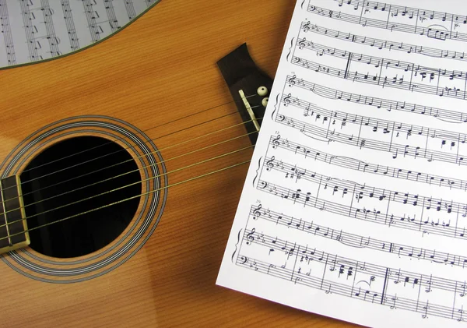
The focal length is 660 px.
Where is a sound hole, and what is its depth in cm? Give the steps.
Location: (68, 189)
Edges: (35, 250), (121, 147)
Span in the image = √((121 - 35)² + (250 - 147)²) = 134 px
True span ≈ 10.0 cm
Distance from the camera = focal length · true span / span in the image = 660 · 10.0 / 134 = 49.3 cm
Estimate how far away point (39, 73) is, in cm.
48.0
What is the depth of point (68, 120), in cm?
46.9
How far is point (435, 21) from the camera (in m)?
0.45
